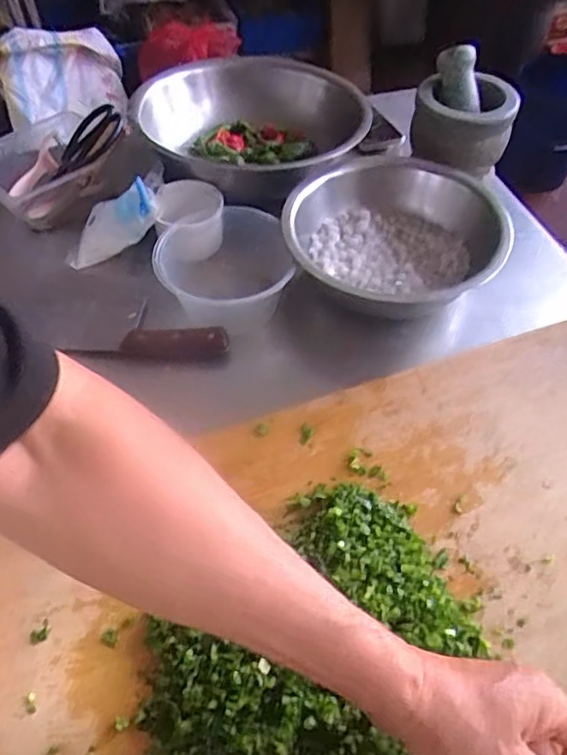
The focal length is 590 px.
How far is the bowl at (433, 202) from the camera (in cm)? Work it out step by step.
Edges: (282, 235), (514, 235)
Real size ≈ 29.2 cm
Apparent size = 514 − 282 = 232 px
Depth = focal length × real size / apparent size = 590 × 29.2 / 232 = 74.3 cm
